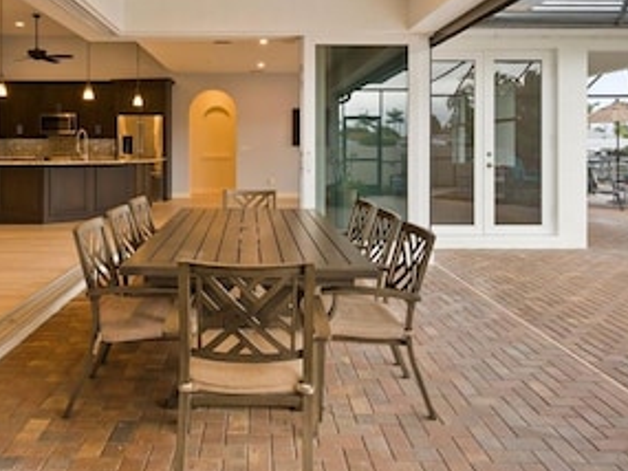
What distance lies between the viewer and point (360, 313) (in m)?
2.87

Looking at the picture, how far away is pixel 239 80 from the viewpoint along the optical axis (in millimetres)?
11530

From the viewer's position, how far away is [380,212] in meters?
3.48

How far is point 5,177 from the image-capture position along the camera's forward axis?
7706 millimetres

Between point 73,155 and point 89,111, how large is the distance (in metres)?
1.17

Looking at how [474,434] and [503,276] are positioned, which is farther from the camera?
[503,276]

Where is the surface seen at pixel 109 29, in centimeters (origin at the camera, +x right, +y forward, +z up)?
(-198, 519, 198)

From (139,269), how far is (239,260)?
42 cm

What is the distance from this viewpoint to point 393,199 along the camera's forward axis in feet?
20.1

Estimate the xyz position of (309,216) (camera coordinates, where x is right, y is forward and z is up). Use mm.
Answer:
(-47, 3939, 147)

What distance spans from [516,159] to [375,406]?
481cm

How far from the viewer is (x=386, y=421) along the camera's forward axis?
2.66 meters

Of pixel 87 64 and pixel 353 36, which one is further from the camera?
pixel 87 64

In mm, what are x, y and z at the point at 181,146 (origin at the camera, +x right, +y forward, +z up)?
(-2739, 11549, 1855)

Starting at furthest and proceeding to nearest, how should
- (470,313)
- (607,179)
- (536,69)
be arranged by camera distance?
(607,179)
(536,69)
(470,313)

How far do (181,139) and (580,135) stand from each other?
293 inches

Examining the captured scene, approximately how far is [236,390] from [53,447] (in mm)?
853

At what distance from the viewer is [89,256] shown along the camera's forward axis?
249 centimetres

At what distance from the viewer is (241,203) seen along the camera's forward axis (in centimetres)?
471

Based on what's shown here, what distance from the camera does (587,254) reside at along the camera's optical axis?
21.8ft

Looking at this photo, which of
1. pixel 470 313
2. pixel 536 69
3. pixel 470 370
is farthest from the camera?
pixel 536 69

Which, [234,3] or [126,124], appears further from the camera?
[126,124]

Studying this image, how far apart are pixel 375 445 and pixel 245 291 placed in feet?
2.98
